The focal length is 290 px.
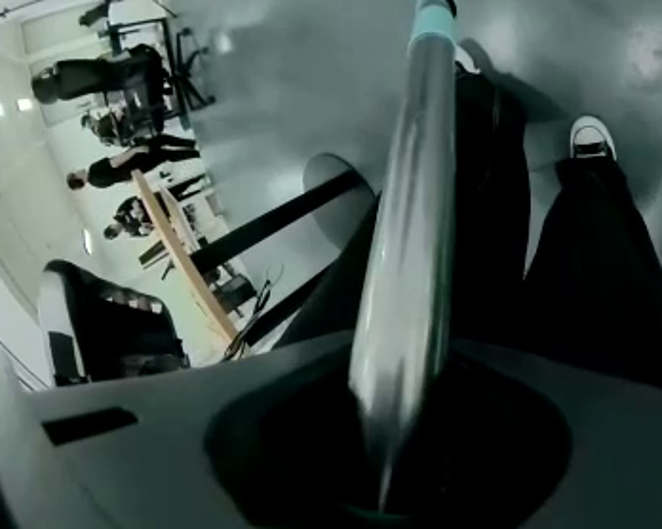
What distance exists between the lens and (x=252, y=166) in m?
2.083

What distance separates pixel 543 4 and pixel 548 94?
8.93 inches

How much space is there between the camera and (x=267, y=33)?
3.673ft

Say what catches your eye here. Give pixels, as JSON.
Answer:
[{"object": "metal handle", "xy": [415, 174]}]

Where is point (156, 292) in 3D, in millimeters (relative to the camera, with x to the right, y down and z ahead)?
(-4255, 827, 7026)

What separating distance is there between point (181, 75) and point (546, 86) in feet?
8.156

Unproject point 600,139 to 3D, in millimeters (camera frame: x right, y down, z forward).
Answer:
(607, -250, 430)

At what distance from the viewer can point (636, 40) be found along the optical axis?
0.263 meters

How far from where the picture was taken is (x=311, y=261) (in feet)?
7.611

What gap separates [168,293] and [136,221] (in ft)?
10.873

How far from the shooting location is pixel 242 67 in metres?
1.444

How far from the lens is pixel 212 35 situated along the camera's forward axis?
151.7 cm

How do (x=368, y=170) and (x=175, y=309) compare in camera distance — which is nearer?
(x=368, y=170)

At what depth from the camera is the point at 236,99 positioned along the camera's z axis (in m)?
1.707

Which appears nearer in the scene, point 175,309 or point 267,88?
point 267,88

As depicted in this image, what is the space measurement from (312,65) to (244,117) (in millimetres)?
882

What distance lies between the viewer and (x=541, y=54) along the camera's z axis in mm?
440

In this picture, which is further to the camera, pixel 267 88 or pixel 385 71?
pixel 267 88
